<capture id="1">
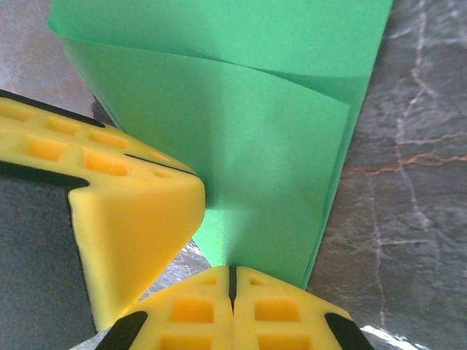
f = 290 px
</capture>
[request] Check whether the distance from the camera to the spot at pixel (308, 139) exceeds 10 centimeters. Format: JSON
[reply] {"answer": false}
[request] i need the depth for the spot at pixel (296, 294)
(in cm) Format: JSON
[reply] {"answer_cm": 7.0}
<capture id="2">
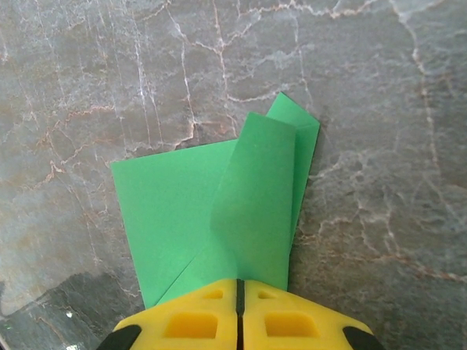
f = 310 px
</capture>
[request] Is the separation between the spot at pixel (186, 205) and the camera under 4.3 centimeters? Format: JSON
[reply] {"answer": false}
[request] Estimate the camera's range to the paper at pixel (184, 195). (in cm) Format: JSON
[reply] {"answer_cm": 9.7}
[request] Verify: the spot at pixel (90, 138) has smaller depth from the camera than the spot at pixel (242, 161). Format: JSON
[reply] {"answer": false}
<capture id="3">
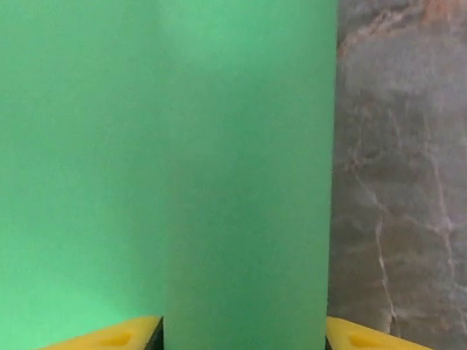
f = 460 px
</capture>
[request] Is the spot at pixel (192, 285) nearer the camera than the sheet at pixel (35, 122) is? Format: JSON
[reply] {"answer": true}
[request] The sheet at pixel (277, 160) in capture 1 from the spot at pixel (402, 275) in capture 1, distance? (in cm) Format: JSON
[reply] {"answer_cm": 4.0}
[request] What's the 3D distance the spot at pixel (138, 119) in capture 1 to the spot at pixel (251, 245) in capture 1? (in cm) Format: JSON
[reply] {"answer_cm": 5.1}
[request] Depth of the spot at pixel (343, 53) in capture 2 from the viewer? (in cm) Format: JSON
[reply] {"answer_cm": 6.2}
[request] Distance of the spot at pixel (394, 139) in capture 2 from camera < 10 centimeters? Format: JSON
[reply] {"answer": true}
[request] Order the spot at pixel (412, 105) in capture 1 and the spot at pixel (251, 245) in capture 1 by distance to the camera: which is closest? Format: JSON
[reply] {"answer": "spot at pixel (412, 105) in capture 1"}
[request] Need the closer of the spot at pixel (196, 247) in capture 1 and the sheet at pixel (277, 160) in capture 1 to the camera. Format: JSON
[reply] {"answer": "sheet at pixel (277, 160) in capture 1"}
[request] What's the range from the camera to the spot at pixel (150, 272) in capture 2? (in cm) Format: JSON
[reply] {"answer_cm": 12.1}
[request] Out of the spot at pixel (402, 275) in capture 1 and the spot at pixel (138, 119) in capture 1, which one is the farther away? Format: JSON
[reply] {"answer": "spot at pixel (138, 119) in capture 1"}
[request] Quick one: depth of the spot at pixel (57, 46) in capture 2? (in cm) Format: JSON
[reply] {"answer_cm": 13.1}
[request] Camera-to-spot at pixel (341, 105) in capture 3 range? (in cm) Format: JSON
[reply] {"answer_cm": 10.3}
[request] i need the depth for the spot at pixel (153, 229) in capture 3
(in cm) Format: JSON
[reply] {"answer_cm": 11.5}
